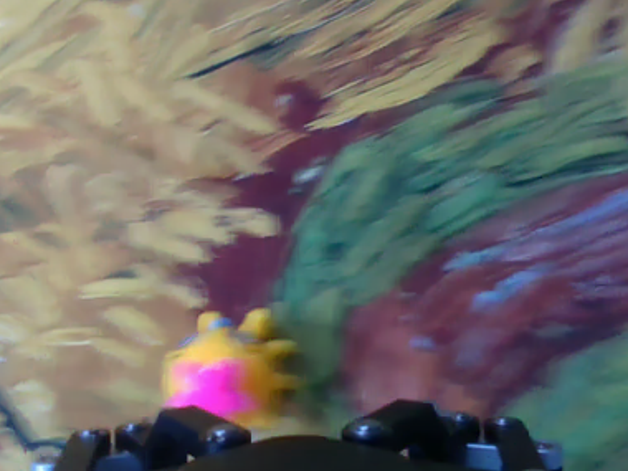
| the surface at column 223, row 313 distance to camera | 0.367 metres |
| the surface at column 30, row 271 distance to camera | 0.371 metres |
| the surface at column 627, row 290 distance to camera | 0.363 metres |
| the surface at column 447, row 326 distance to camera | 0.365 metres |
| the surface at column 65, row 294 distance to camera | 0.370 metres |
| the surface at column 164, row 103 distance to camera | 0.374 metres |
